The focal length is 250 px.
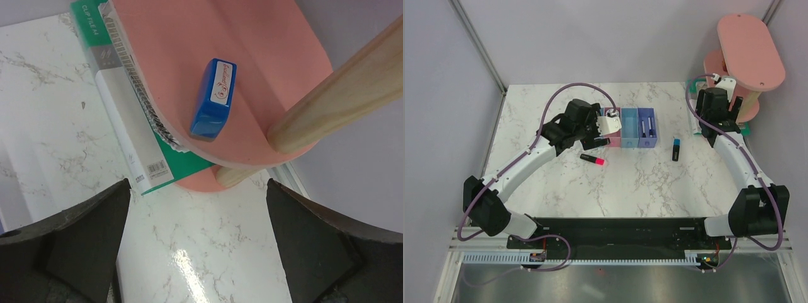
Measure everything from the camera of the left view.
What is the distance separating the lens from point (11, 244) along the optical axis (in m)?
0.059

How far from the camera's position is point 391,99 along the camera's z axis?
0.113 m

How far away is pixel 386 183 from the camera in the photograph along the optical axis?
30.8 centimetres

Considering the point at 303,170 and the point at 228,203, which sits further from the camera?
the point at 303,170

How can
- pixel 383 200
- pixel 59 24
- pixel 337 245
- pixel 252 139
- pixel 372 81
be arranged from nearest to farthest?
pixel 337 245, pixel 372 81, pixel 252 139, pixel 383 200, pixel 59 24

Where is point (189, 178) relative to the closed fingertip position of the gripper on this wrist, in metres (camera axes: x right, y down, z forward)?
(-0.014, 0.016, 0.200)

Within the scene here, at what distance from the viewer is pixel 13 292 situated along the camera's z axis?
6.0 cm

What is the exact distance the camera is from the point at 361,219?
36.6 centimetres

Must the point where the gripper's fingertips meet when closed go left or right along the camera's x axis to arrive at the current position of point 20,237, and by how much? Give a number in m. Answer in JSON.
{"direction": "left", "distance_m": 0.049}

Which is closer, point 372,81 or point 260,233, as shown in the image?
point 372,81

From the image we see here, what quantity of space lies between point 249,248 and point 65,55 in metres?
0.422

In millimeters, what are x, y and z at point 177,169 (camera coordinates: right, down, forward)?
(-31, 24, 346)

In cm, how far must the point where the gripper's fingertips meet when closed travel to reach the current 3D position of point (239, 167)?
6.0

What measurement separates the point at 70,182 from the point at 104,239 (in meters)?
0.275

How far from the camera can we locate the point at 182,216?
36.2 cm

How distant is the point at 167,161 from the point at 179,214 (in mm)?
81

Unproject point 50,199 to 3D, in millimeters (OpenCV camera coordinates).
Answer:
(-206, 65, 335)

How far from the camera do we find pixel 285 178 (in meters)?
0.427

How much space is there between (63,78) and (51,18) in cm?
11.8

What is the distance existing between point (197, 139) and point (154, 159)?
163mm

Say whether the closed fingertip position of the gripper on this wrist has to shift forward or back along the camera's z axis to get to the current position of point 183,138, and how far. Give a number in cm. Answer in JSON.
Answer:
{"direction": "forward", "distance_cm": 3.9}

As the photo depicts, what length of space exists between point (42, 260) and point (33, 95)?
388mm

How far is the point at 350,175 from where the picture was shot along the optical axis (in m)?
0.353

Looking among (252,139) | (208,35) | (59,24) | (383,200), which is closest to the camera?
(252,139)

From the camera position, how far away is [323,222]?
3.28 inches

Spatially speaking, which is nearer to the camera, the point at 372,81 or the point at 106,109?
the point at 372,81

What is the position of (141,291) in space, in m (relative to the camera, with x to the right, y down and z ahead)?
(-0.078, 0.184, 0.324)
